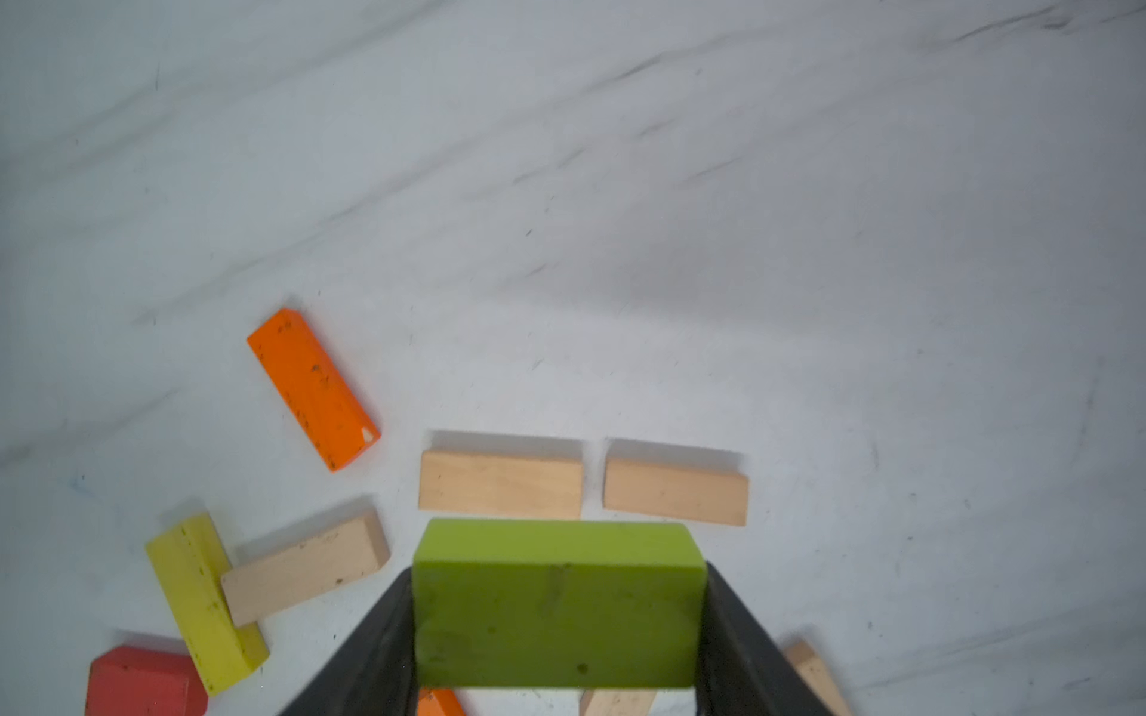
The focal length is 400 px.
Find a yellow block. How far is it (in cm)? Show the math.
Location: (188, 558)
Opposite edges: (174, 527), (241, 679)
Apparent size = √((241 − 174)² + (679 − 527)²) = 166 px
True size ≈ 8.7 cm
Distance = focal length × true size / apparent size = 400 × 8.7 / 166 = 21.0 cm
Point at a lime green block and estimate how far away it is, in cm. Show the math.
Location: (551, 605)
Opposite edges: (414, 603), (702, 604)
Apparent size = √((702 − 414)² + (604 − 603)²) = 288 px
True size ≈ 5.8 cm
Distance = focal length × true size / apparent size = 400 × 5.8 / 288 = 8.1 cm
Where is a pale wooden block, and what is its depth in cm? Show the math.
Location: (340, 555)
Opposite edges: (227, 602), (384, 536)
Apparent size = √((384 − 227)² + (602 − 536)²) = 170 px
True size ≈ 9.2 cm
Distance = focal length × true size / apparent size = 400 × 9.2 / 170 = 21.6 cm
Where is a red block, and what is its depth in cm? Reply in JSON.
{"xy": [141, 682], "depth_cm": 22.3}
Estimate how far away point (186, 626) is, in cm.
22.2
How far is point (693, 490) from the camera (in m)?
0.21
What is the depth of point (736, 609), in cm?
7.8
